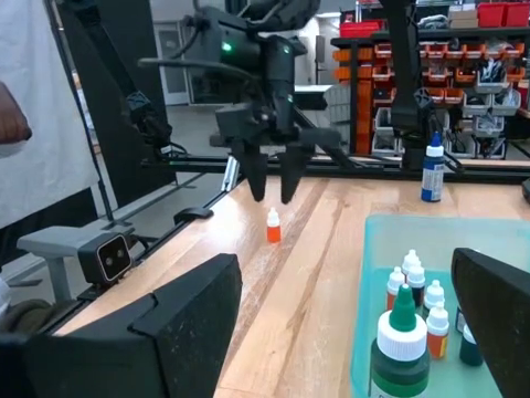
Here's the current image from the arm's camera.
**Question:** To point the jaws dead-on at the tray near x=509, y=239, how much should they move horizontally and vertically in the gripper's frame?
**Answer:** The alignment correction needed for the tray near x=509, y=239 in gripper coordinates is 20.5 centimeters to the right and 12.1 centimeters down.

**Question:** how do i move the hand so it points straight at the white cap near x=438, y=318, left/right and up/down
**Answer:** To face the white cap near x=438, y=318 head-on, the hand should translate 9.2 centimeters to the right and 13.5 centimeters down.

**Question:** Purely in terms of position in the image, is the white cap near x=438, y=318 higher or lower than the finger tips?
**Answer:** In the image, the white cap near x=438, y=318 appears lower than the finger tips.

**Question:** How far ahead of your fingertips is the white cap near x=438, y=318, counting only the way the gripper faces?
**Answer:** Projected onto the approach axis, the distance from the fingertips to the white cap near x=438, y=318 comes to 14.1 centimeters.

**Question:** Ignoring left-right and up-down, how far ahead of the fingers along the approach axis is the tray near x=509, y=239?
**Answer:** Ignoring sideways offset, the tray near x=509, y=239 is ahead of the fingertips along the approach axis by 25.5 centimeters.

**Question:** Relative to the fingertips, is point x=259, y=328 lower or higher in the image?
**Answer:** In the image, point x=259, y=328 appears lower than the fingertips.

